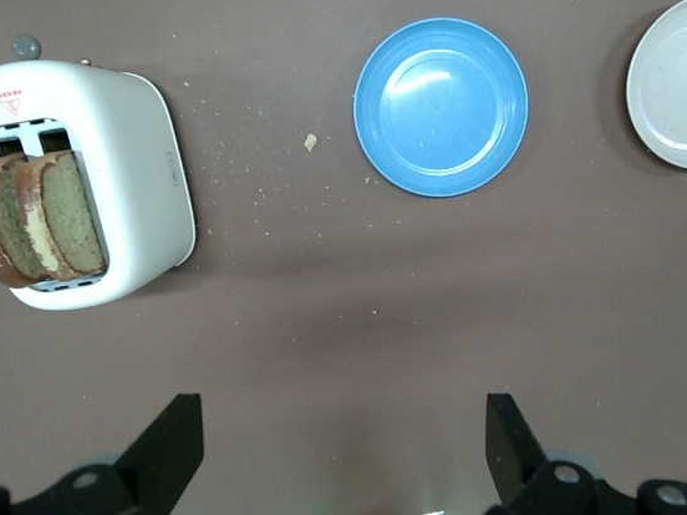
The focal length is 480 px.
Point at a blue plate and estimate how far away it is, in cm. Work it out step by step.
Location: (439, 110)
Opposite edges: (440, 19), (440, 195)
Apparent size = 195 - 19 = 176 px
Actual size: about 19.9 cm
Depth = focal length * actual size / apparent size = 480 * 19.9 / 176 = 54.3 cm
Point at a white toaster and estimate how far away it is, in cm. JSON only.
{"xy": [36, 107], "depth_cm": 40.6}
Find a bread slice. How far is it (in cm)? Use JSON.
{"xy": [3, 244], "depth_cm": 37.4}
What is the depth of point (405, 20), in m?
0.552
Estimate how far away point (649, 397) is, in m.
0.643
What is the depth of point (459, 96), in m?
0.560
